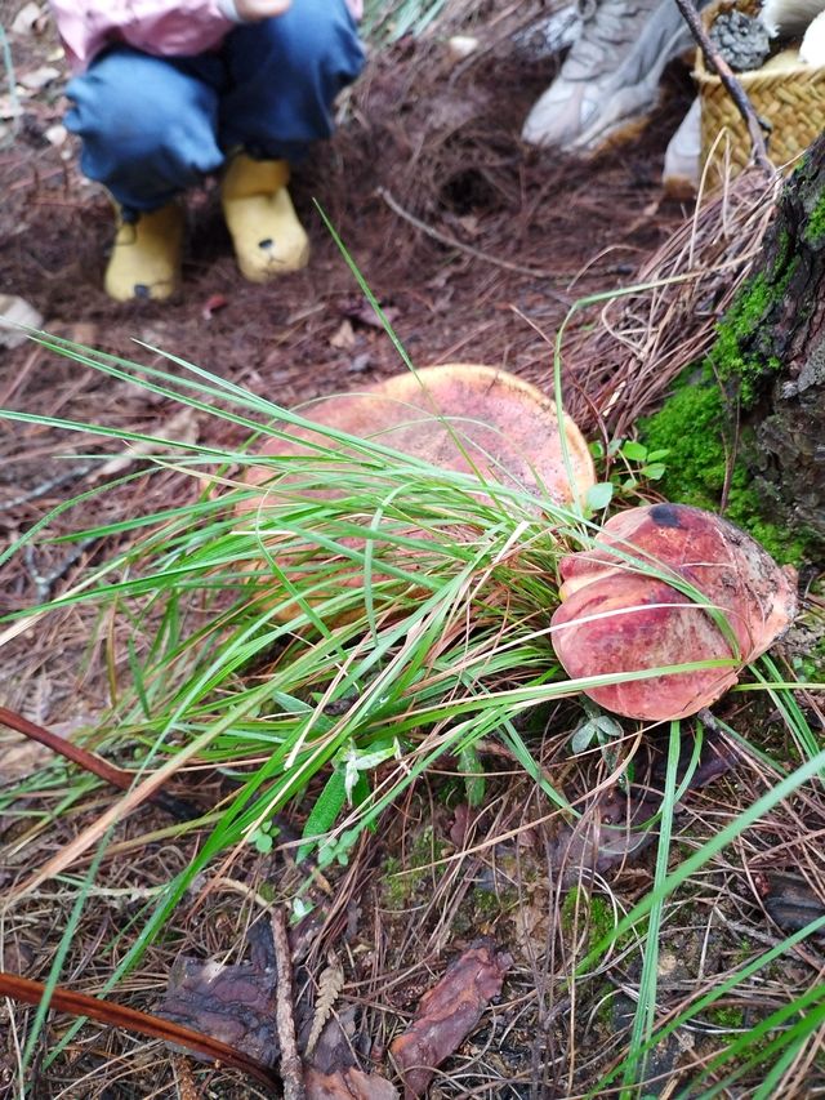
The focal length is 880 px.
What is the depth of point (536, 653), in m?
0.470
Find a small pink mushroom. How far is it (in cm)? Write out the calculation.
Pixel: (665, 613)
Endpoints: (554, 646), (792, 569)
Span in pixels = sqrt((792 - 554)**2 + (646 - 569)**2) = 250 px
Real span ~ 12.3 cm
Distance from the camera = focal length * real span / span in pixels = 880 * 12.3 / 250 = 43.3 cm
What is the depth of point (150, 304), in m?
0.946
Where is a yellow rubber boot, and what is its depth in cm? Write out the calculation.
Pixel: (263, 218)
Endpoints: (244, 154), (277, 275)
Span in pixels = sqrt((277 - 244)**2 + (275 - 154)**2) = 125 px
Real span ~ 13.6 cm
Distance from the camera = focal length * real span / span in pixels = 880 * 13.6 / 125 = 95.7 cm
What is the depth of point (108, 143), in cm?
83.0
